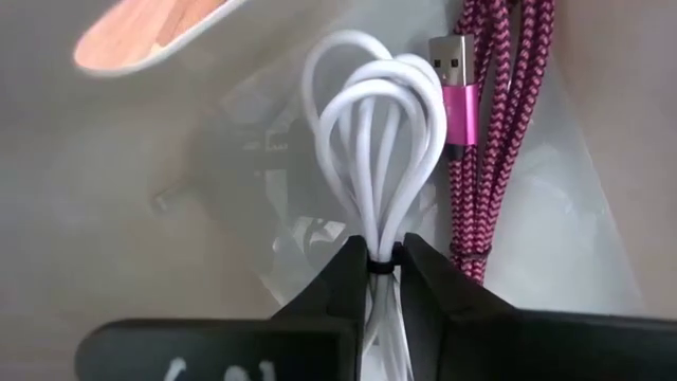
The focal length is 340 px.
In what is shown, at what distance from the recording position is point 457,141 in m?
0.110

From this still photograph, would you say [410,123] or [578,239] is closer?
[410,123]

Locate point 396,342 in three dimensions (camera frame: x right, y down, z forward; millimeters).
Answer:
(17, 45, 104)

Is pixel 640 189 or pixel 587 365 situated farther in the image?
pixel 640 189

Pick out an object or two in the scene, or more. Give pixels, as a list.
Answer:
- maroon-red cable (497, 126)
- white cable (377, 138)

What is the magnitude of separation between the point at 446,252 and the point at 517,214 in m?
0.029

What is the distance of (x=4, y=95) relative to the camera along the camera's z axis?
123 millimetres

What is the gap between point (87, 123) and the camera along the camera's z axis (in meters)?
0.123

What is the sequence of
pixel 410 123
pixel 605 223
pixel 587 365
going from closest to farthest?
1. pixel 587 365
2. pixel 410 123
3. pixel 605 223

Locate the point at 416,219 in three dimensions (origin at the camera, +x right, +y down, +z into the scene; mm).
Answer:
(28, 10, 128)

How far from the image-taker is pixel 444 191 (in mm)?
125

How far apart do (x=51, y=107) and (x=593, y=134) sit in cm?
18.9

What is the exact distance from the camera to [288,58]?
11.6 centimetres

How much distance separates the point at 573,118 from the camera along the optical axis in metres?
0.113

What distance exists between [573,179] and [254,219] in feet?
0.378

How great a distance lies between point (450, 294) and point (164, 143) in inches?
4.26

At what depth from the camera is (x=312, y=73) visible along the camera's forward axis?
0.111m

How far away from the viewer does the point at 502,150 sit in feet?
0.369
